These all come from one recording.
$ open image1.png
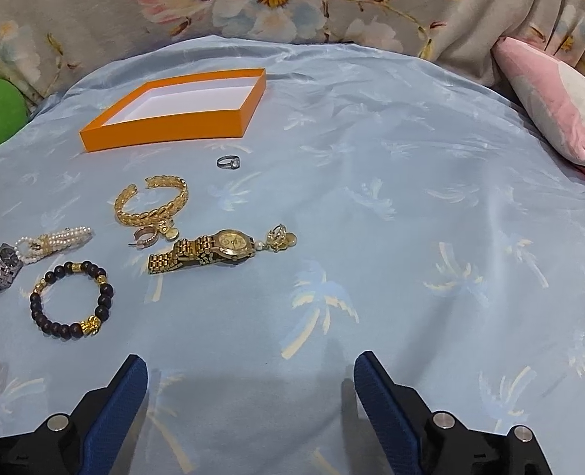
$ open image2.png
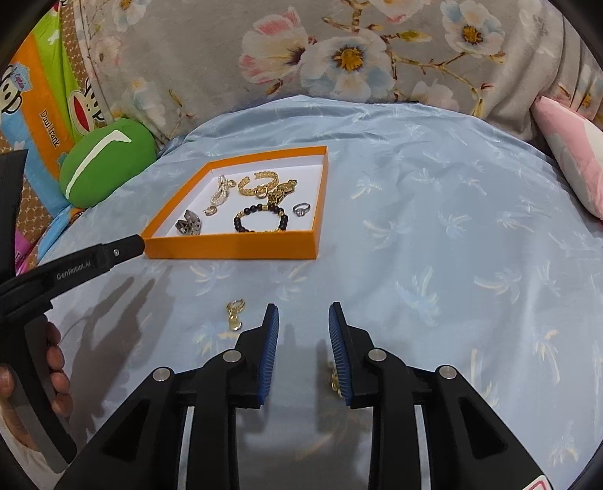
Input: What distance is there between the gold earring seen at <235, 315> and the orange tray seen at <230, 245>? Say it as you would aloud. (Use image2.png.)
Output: Sixty-eight millimetres.
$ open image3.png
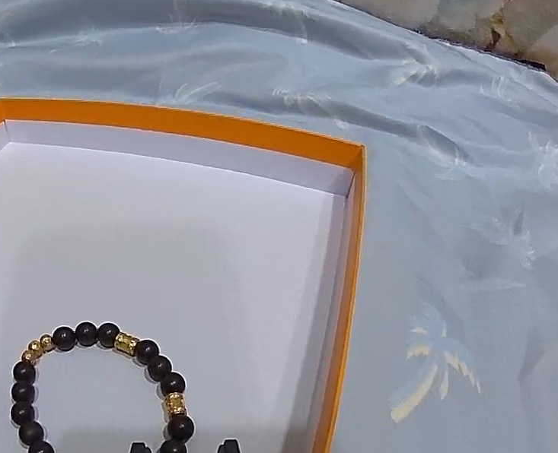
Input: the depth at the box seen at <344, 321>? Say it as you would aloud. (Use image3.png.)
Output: One hundred fifty-six millimetres.
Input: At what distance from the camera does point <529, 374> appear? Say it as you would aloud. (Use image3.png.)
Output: One hundred seventy millimetres.
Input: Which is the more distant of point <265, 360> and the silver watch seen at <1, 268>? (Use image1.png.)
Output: The silver watch seen at <1, 268>.
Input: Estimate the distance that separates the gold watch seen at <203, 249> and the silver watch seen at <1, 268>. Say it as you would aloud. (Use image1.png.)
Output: One hundred sixty-four millimetres.
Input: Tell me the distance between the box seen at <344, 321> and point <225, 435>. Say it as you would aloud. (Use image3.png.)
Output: Fifty-five millimetres.
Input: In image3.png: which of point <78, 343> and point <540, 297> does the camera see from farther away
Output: Point <540, 297>.
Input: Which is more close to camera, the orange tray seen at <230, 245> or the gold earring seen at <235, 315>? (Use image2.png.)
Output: The gold earring.
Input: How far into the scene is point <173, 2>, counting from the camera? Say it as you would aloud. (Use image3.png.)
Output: Three hundred thirty-seven millimetres.
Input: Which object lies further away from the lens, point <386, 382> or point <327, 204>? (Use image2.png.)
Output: Point <327, 204>.
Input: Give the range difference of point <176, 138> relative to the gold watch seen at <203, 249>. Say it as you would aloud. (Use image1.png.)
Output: One hundred forty-one millimetres.
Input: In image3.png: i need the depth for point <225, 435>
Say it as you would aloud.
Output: One hundred thirty-four millimetres.
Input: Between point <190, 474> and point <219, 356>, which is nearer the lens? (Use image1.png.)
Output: Point <190, 474>.
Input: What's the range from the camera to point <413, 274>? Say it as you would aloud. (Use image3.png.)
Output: Two hundred ten millimetres.
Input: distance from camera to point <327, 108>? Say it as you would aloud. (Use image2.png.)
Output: Four hundred thirty-four millimetres.
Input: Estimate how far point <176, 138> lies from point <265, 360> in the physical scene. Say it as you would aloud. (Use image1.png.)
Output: Two hundred seventy millimetres.
